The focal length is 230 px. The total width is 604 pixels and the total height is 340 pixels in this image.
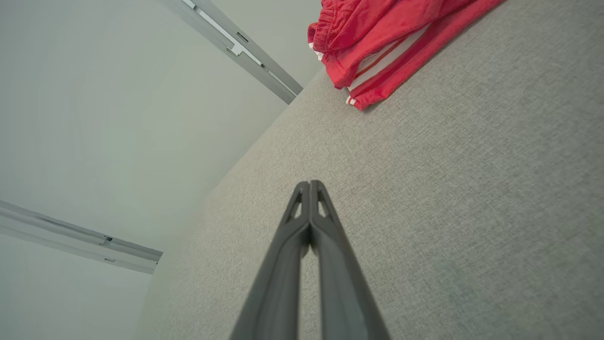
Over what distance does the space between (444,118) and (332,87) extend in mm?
190

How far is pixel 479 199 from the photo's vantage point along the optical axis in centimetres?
14.5

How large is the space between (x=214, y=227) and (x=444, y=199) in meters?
0.366

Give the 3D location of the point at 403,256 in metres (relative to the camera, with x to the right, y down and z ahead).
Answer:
(0.071, 0.061, 0.163)

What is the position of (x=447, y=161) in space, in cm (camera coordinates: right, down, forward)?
(10.5, -0.6, 16.9)

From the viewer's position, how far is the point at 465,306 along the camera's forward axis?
0.430 ft

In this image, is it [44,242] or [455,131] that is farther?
[44,242]

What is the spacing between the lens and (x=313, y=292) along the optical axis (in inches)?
7.96

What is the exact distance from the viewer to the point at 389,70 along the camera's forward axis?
0.239 metres

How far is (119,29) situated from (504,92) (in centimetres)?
79.7

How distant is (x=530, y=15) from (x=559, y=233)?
0.551 feet

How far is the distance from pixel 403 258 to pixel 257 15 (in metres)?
0.676

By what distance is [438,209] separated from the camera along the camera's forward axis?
6.29 inches

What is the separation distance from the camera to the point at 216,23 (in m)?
0.606

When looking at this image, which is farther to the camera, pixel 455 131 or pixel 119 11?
pixel 119 11

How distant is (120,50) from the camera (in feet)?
1.976

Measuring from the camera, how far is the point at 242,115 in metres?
0.772

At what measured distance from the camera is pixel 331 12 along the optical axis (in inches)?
9.67

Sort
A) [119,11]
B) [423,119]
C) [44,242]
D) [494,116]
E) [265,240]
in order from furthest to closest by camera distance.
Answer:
[44,242] > [119,11] > [265,240] > [423,119] > [494,116]

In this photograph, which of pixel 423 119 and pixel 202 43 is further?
pixel 202 43

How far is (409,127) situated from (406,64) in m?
0.072

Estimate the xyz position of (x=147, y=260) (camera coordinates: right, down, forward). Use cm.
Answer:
(-69.7, 40.8, 103.6)

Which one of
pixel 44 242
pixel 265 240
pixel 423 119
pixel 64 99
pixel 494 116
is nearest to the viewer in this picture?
pixel 494 116
